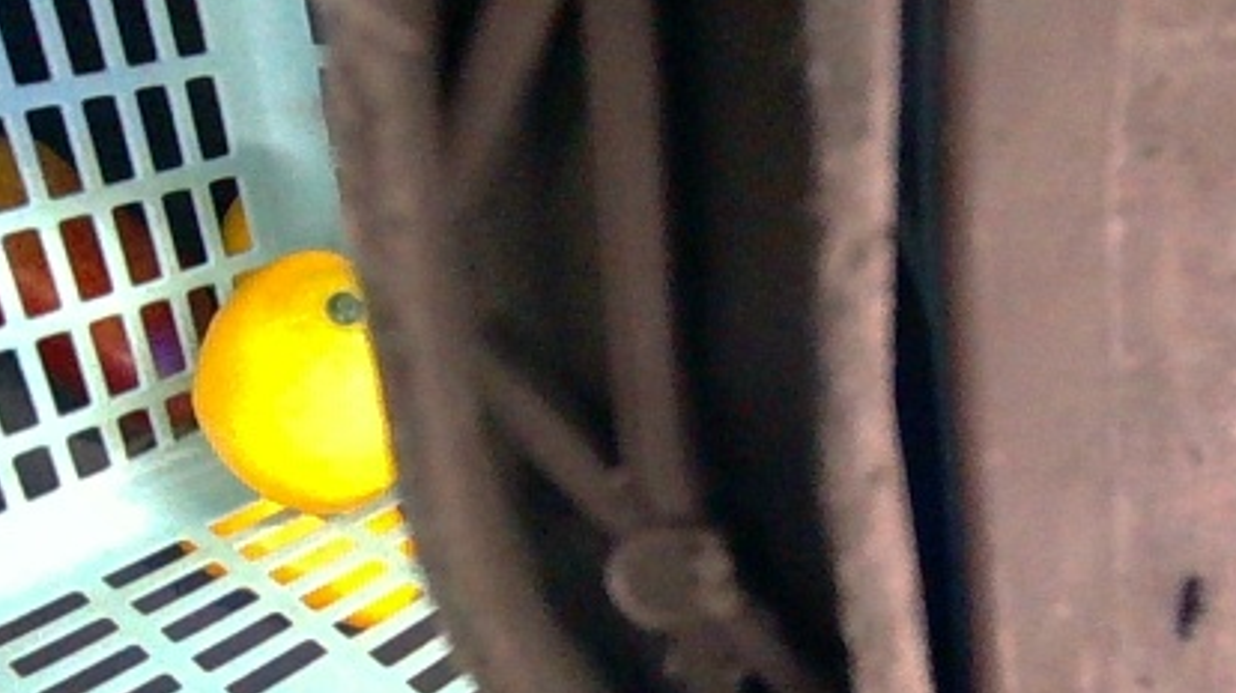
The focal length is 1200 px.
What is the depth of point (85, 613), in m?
0.293
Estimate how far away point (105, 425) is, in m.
0.304
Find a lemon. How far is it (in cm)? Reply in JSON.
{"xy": [294, 386], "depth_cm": 28.2}
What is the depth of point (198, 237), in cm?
30.0
